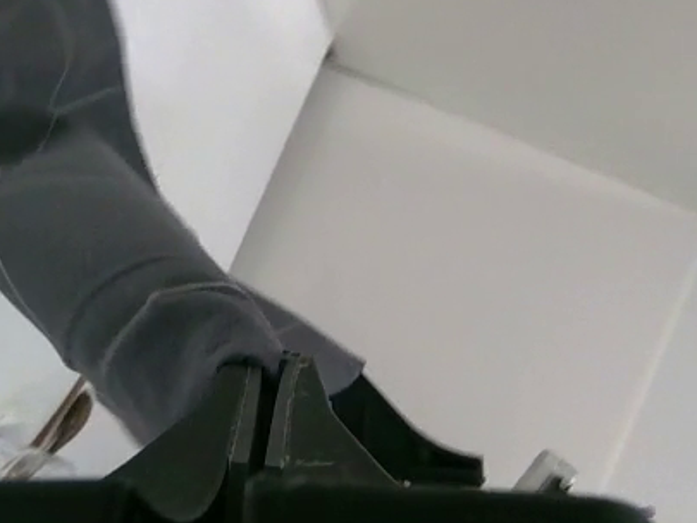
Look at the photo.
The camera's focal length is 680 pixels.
3D dist the surface at <579, 470> to the surface at <675, 83>: 48.2 centimeters.
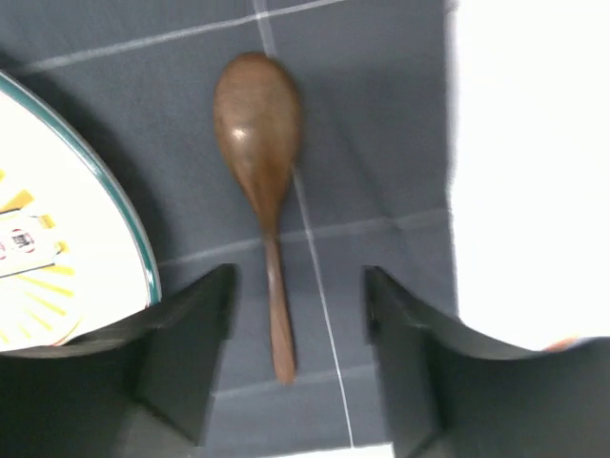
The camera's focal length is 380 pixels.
3D dist the surface at <583, 26> to the surface at <392, 72>: 7.2 centimeters.
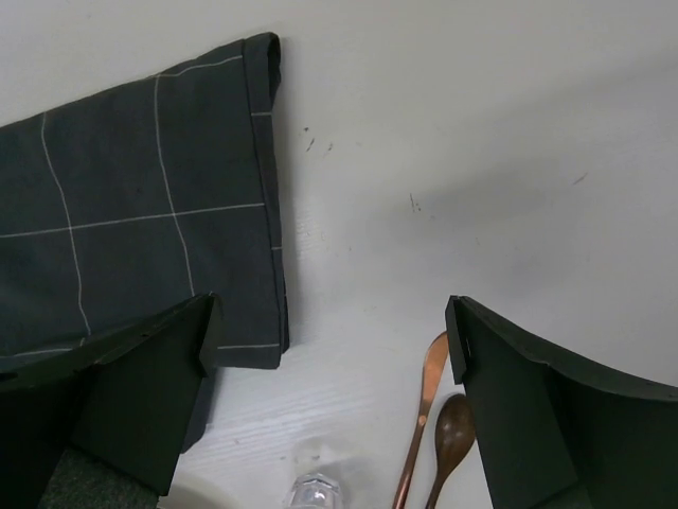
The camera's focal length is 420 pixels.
3D dist the surface at <557, 58> to the surface at <576, 74>: 1.8 centimeters.
